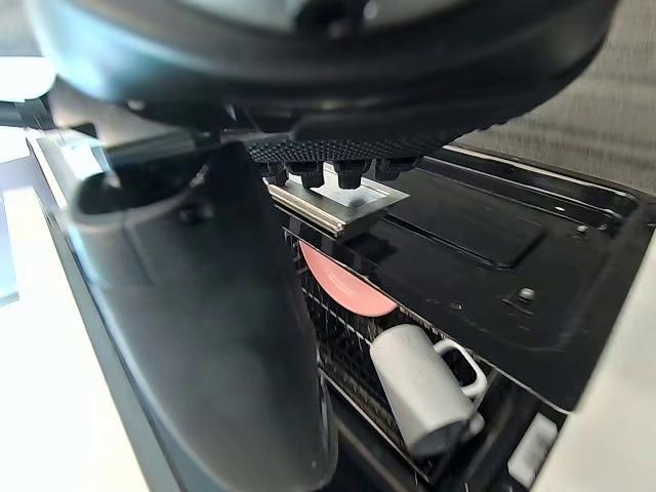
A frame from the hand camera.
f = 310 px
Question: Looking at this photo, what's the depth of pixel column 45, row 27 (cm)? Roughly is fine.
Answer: about 4 centimetres

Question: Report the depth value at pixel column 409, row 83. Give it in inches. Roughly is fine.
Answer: about 2 inches

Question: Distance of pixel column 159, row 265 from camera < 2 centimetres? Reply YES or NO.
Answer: NO

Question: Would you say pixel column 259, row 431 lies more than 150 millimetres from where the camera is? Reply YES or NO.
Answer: NO

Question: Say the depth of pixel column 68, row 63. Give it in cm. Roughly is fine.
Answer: about 4 centimetres

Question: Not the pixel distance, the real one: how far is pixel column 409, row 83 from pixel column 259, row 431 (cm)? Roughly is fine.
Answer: about 7 centimetres

